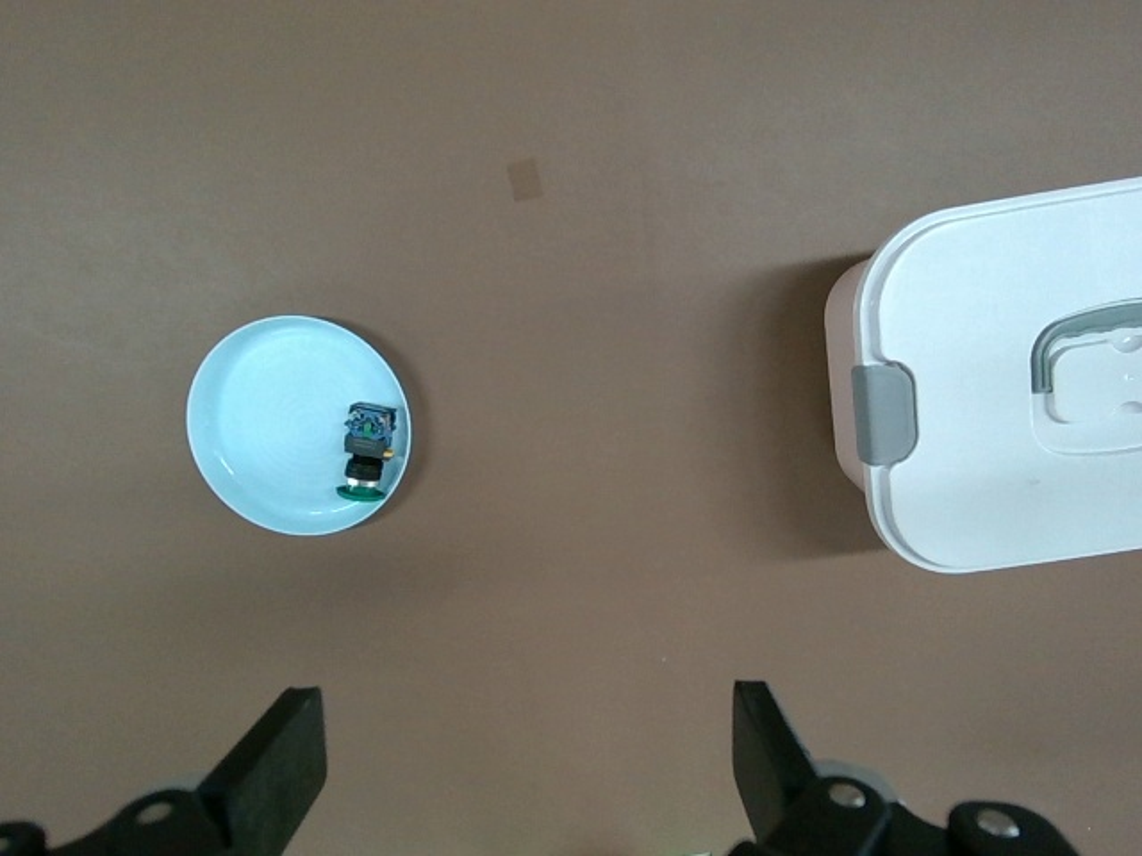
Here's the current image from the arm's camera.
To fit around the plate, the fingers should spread 18.7 centimetres.
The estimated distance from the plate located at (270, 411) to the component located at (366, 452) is 10.0 centimetres.
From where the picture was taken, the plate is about 58.6 centimetres away.
